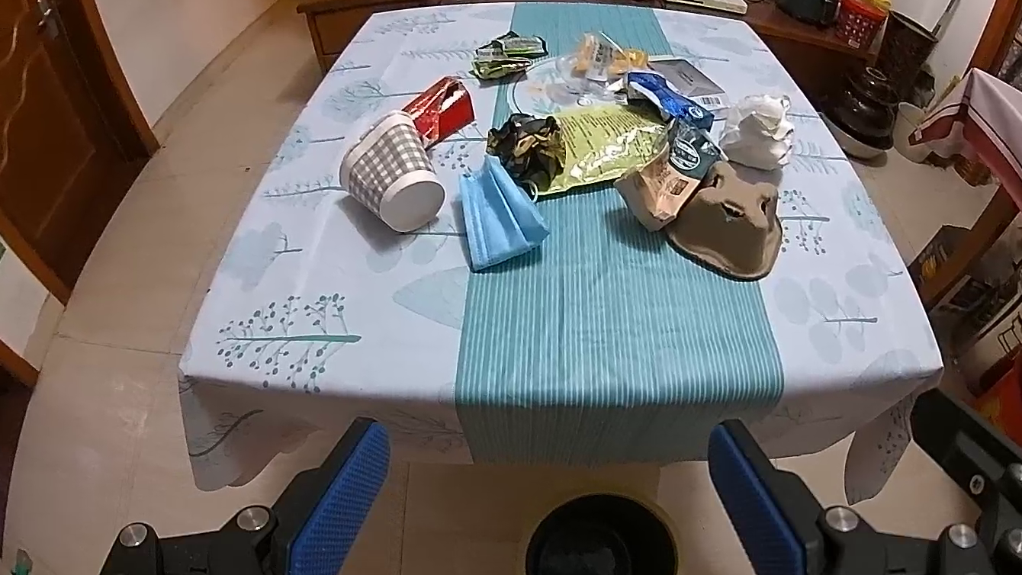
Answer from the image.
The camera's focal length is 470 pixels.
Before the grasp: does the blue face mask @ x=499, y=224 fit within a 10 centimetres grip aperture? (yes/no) yes
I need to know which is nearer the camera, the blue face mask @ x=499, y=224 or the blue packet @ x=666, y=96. the blue face mask
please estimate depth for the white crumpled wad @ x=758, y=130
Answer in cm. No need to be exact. ~43 centimetres
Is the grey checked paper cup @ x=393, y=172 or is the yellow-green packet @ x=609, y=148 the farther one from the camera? the yellow-green packet
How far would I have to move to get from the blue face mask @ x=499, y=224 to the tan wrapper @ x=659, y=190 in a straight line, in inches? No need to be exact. ~5 inches
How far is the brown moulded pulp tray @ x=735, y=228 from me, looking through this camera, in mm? ~373 millimetres
